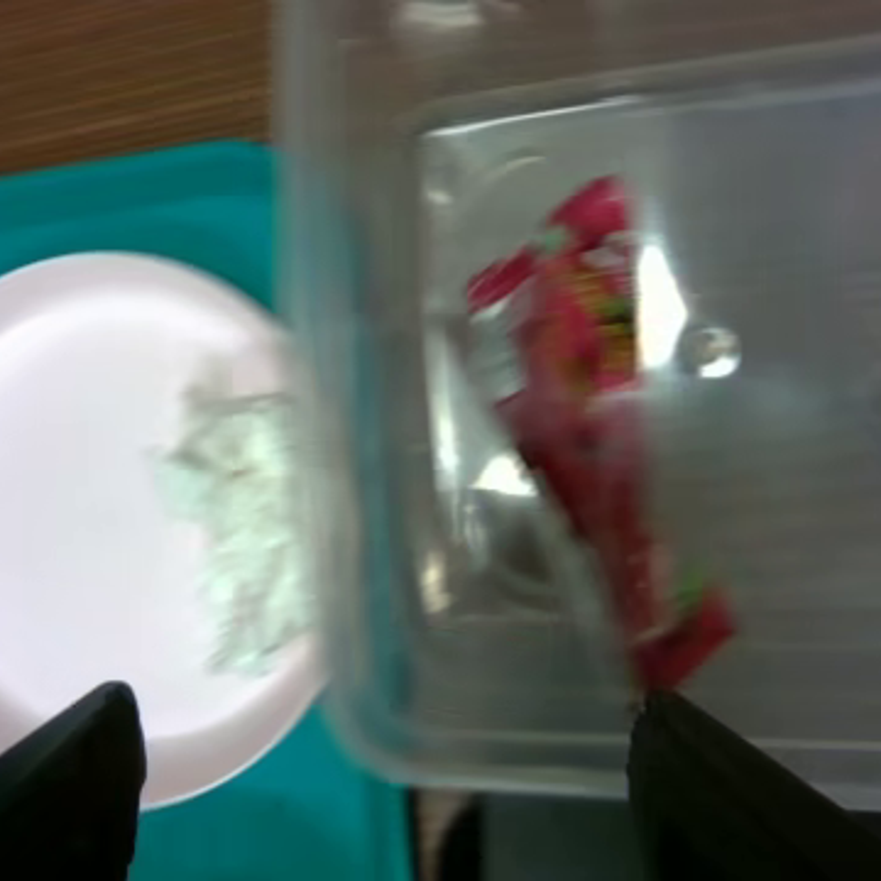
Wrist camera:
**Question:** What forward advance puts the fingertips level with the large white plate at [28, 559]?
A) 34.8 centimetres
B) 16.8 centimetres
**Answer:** B)

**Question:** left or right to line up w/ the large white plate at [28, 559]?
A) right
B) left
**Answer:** B)

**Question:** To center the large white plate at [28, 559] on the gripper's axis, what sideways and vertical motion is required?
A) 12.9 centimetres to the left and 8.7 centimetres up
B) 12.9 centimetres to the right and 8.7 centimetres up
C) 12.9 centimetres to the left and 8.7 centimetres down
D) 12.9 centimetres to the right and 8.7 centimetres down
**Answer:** C)

